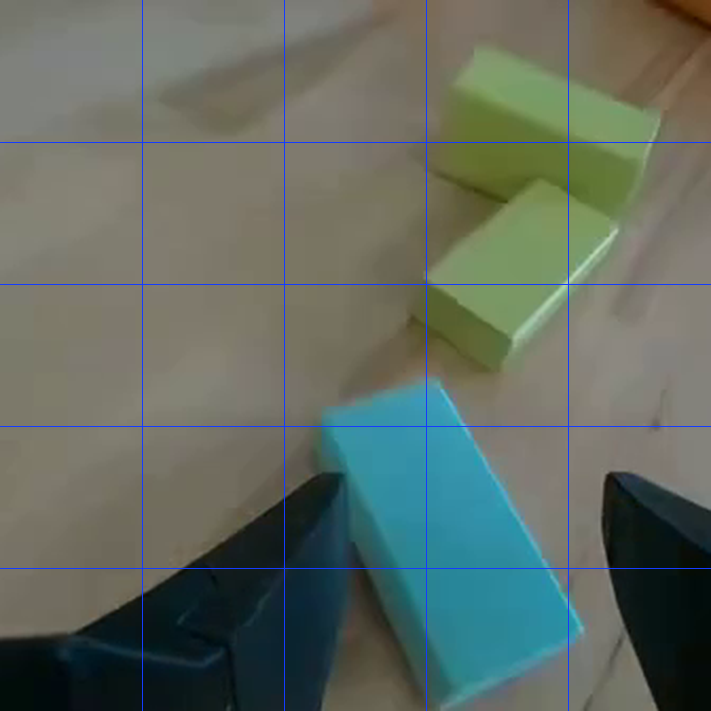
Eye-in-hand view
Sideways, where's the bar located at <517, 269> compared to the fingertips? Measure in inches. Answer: 0.6 in to the right
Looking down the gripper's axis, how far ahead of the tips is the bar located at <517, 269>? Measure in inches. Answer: about 3.2 in
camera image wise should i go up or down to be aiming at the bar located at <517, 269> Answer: up
